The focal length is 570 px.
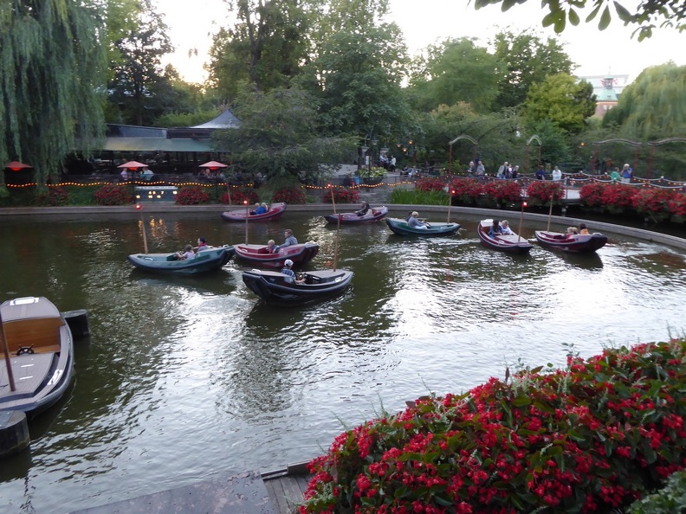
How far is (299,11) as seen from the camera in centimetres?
4312

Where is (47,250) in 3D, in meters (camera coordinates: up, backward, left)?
(0.26, -22.89, 11.90)

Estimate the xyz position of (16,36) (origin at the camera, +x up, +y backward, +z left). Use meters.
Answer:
(10.02, -25.84, 14.86)

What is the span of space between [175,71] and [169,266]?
39.3m

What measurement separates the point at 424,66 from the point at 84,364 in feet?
178

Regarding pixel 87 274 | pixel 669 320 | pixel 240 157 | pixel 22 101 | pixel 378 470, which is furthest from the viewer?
pixel 240 157

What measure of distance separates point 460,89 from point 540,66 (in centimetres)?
1177

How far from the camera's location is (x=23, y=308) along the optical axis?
1234 centimetres

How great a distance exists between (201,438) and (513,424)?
6.13 m

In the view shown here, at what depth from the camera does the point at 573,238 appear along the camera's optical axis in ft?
73.3

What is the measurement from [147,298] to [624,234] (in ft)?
70.9

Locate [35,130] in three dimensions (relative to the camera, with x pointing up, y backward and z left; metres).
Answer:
(6.53, -29.28, 15.85)

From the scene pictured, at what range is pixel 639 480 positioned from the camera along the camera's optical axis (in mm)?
5078

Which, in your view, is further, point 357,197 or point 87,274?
point 357,197

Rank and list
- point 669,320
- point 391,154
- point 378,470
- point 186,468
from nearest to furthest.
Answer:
point 378,470
point 186,468
point 669,320
point 391,154

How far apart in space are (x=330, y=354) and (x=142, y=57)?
43732 millimetres

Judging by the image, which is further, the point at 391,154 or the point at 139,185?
the point at 391,154

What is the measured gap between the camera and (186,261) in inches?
746

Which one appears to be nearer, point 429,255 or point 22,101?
point 429,255

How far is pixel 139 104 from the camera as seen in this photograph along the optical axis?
49.8 metres

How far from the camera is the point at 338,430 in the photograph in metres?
9.91

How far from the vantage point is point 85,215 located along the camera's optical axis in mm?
31500

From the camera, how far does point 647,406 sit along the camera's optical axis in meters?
5.32
